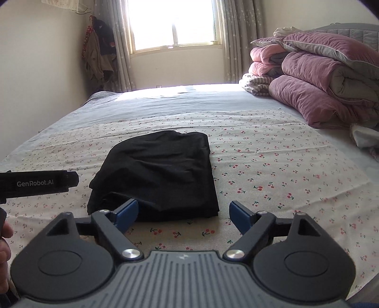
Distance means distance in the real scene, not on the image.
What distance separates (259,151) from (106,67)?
91.38 inches

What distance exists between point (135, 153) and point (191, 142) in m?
0.140

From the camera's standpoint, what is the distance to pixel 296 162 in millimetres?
365

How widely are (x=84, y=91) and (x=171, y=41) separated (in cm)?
144.1

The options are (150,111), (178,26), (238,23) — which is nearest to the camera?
(150,111)

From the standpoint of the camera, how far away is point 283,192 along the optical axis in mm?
288

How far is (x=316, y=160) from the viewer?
362 millimetres

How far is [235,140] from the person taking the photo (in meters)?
0.485

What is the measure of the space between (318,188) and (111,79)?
2599 mm

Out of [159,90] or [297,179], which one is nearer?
[297,179]

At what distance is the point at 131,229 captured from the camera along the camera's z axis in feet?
0.848

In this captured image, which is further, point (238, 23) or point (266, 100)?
point (238, 23)

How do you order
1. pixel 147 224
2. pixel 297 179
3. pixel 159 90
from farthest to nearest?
pixel 159 90, pixel 297 179, pixel 147 224

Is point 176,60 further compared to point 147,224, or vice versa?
point 176,60

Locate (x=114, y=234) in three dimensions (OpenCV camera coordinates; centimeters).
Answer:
(-3.0, 3.2, 6.9)

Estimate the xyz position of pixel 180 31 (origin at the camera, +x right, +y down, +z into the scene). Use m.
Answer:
(-0.045, -1.921, 2.079)

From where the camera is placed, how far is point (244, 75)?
1351 mm

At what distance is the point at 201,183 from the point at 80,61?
2589mm

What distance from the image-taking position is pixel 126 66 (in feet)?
7.047

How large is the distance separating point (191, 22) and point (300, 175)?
2690 mm

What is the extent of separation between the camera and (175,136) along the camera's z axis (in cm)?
47.6

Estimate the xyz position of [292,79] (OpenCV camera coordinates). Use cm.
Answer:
(55.4, -42.1, 70.1)

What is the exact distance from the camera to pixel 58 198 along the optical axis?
0.328 m
